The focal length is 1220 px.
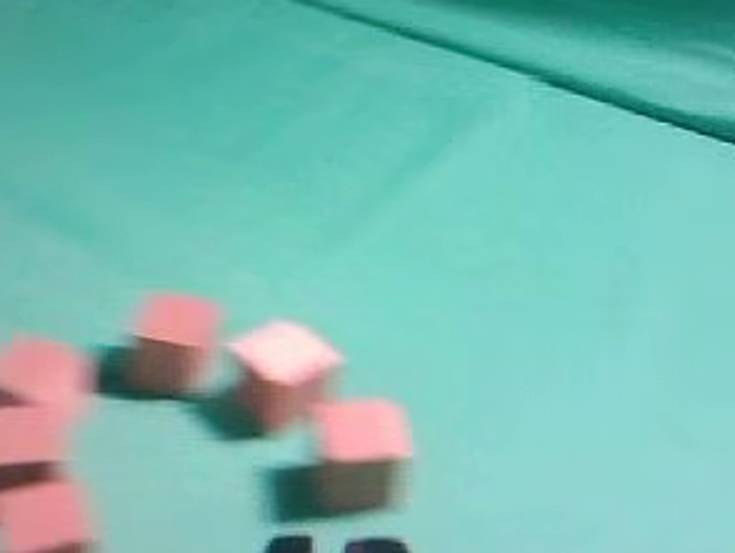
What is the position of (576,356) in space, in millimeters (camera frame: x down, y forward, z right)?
(34, 531, 90)

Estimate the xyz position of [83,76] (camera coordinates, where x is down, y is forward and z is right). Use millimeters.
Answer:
(-118, 719, -168)

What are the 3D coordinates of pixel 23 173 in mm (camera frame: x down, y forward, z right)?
(-53, 627, -177)

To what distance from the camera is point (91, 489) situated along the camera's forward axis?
1.475 ft

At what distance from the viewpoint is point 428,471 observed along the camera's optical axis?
18.42 inches

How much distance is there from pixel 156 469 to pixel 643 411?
198 mm

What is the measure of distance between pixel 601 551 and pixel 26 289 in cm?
27.4

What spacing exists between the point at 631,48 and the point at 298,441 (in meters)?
0.388

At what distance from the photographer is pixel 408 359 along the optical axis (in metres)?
0.523

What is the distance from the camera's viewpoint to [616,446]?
0.486m

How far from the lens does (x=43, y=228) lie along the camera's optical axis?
1.929 feet

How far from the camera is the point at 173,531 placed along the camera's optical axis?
43.5 cm

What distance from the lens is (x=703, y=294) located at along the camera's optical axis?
579 millimetres

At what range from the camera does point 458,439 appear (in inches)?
19.07

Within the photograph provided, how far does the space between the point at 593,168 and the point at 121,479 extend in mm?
330

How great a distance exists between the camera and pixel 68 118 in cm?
67.6

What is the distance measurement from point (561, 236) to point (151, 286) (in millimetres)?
203

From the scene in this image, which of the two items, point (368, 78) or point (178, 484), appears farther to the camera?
point (368, 78)

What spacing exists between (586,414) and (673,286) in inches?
4.28

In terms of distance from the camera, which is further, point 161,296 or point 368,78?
point 368,78
